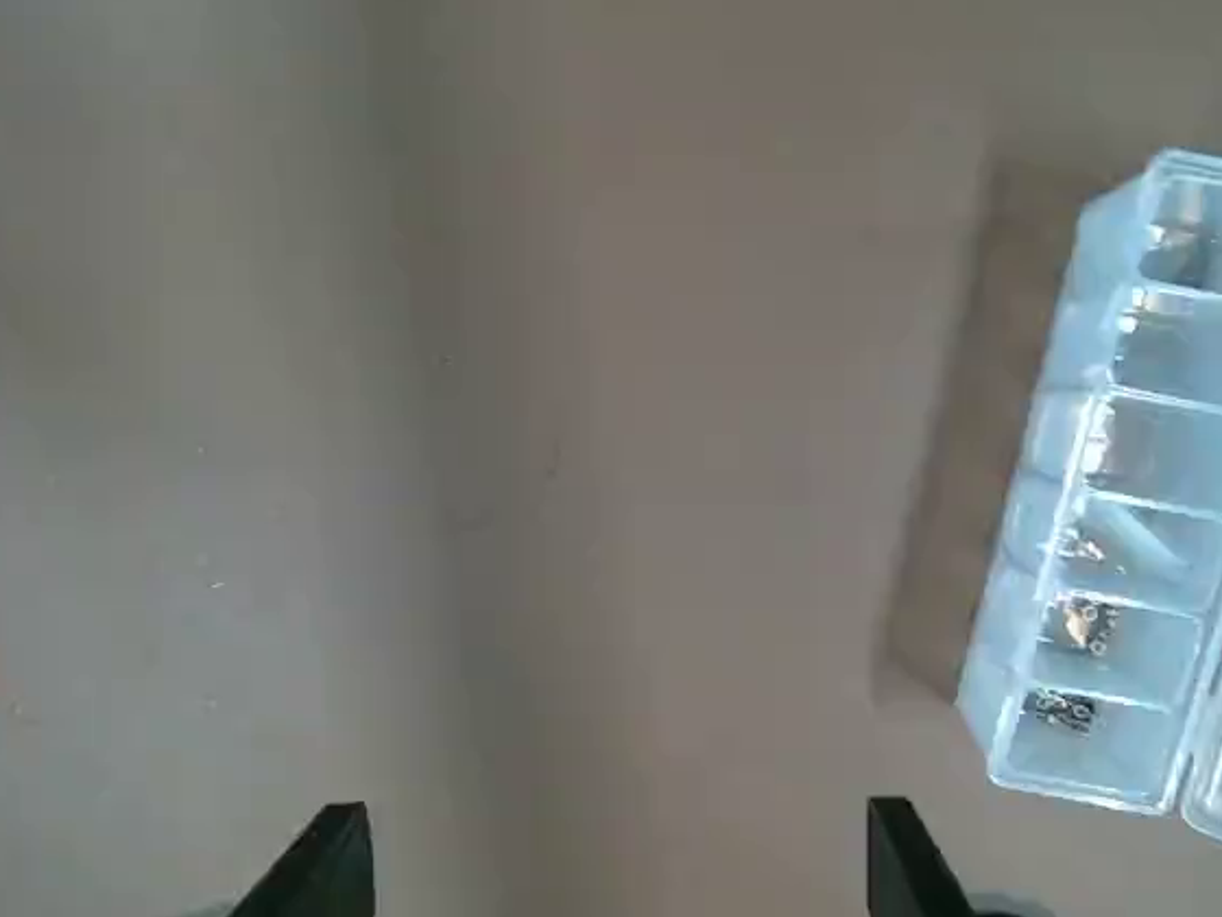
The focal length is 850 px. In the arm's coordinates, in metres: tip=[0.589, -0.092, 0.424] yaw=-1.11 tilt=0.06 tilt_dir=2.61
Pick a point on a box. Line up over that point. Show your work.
Box: pixel (1164, 581)
Where the gripper would land: (691, 499)
Error right in the picture ≈ 0.265 m
Error up in the picture ≈ -0.033 m
Picture right, in the arm's axes = (cos(yaw), sin(yaw)) = (cos(-1.11), sin(-1.11)) = (0.445, -0.896)
Picture up, in the arm's axes = (-sin(yaw), cos(yaw)) = (0.896, 0.445)
Move = error right · picture right + error up · picture up = 0.265 · (0.445, -0.896) + (-0.033) · (0.896, 0.445) = (0.088, -0.252) m
New position = tip + move = (0.589, -0.092) + (0.088, -0.252) = (0.677, -0.344) m
Length of the move = √(0.088² + (-0.252)²) = 0.267 m
Lined up before the move (within 0.02 m)? 0.267 ≥ 0.02, so no
